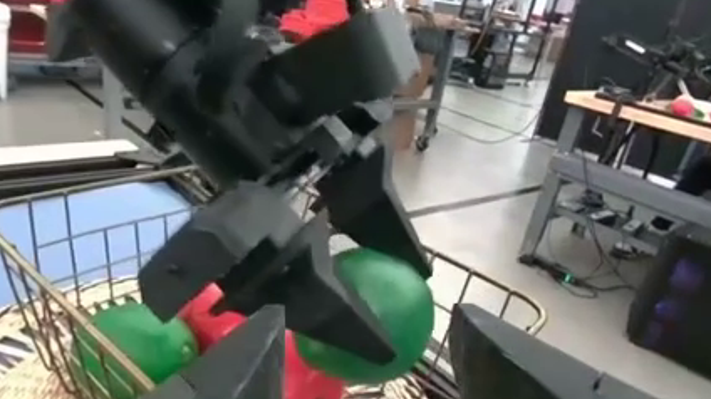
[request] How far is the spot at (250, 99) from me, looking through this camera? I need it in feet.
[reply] 0.7 ft
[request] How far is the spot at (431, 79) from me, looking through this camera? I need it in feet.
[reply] 13.1 ft
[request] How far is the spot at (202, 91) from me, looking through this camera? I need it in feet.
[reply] 0.7 ft
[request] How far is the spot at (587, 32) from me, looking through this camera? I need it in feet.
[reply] 13.6 ft
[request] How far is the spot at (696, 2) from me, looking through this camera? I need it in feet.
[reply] 12.2 ft
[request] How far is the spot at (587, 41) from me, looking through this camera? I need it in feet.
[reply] 13.6 ft
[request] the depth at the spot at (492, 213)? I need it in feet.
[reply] 10.6 ft
